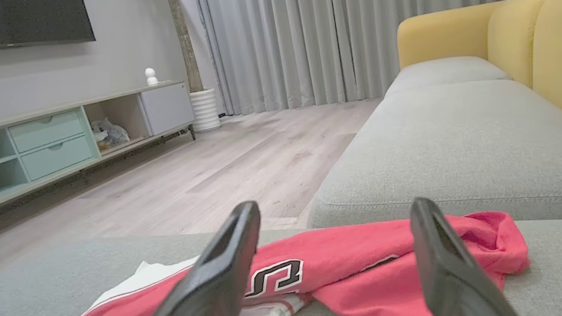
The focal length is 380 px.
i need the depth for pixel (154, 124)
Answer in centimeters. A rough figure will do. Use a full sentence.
Pixel (154, 124) sits 287 cm from the camera.
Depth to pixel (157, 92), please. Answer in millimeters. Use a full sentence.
In this image, the depth of pixel (157, 92) is roughly 2906 mm.
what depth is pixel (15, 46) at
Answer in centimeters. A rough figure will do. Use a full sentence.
Along the camera's viewing axis, pixel (15, 46) is 229 cm out.
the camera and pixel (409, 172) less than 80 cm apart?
yes
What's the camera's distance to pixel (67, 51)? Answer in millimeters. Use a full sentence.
The distance from the camera to pixel (67, 51) is 2676 mm.
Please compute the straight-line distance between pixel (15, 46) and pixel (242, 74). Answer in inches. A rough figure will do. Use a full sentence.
The actual distance between pixel (15, 46) and pixel (242, 74) is close to 83 in.
